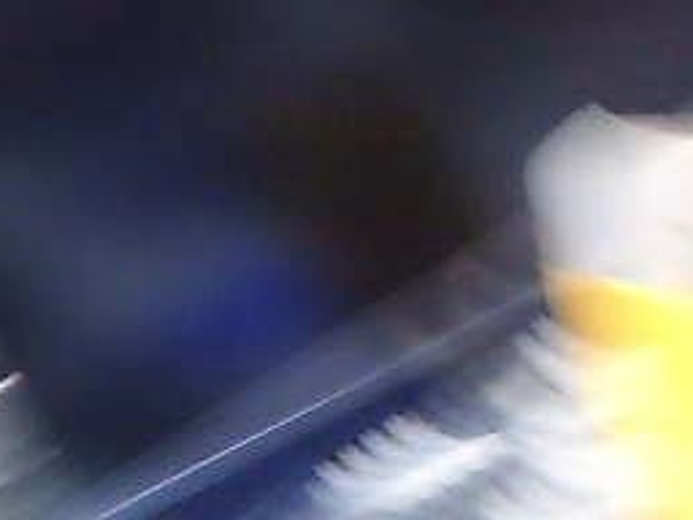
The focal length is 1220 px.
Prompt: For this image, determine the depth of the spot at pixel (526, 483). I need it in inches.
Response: 30.8 inches

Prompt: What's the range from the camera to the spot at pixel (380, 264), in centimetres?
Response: 71.1 centimetres

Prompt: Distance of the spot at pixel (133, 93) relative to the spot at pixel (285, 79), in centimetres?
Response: 8.2 centimetres

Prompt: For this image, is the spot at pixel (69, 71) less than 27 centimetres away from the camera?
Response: no

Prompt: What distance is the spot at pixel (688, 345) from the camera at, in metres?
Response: 0.456 metres

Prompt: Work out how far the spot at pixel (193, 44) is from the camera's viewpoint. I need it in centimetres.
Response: 63.2 centimetres

